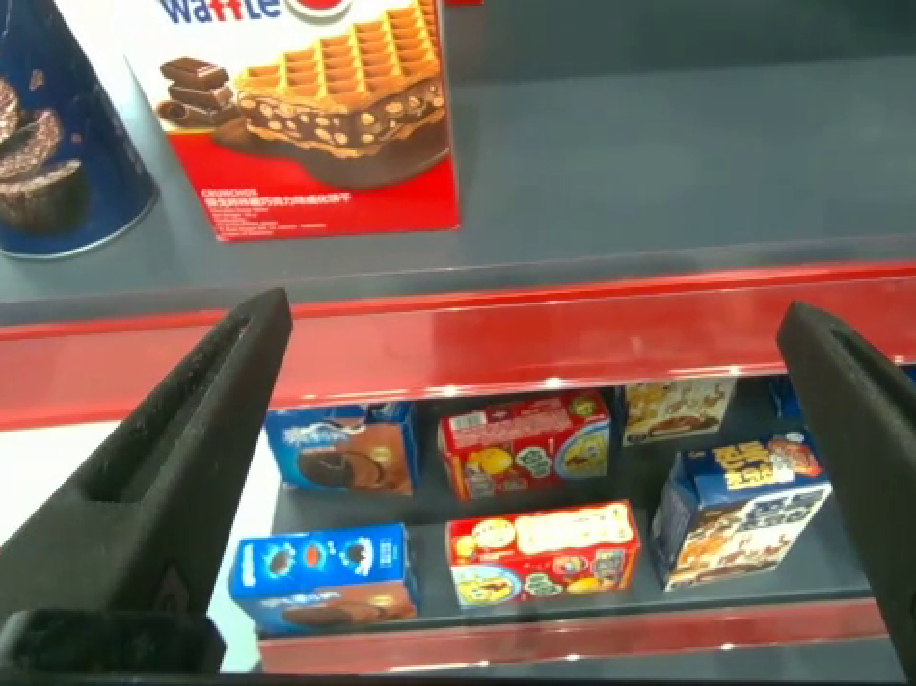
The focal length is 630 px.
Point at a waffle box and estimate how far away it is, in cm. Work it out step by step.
Location: (294, 85)
Endpoints: (160, 121), (445, 106)
Apparent size = sqrt((445 - 160)^2 + (121 - 106)^2) = 285 px
True size ≈ 9.3 cm
Distance = focal length * true size / apparent size = 630 * 9.3 / 285 = 20.6 cm
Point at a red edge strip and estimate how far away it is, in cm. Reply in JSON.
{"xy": [841, 619], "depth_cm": 55.9}
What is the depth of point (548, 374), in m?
0.238
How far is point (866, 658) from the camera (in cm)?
56.7
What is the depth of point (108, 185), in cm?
23.6
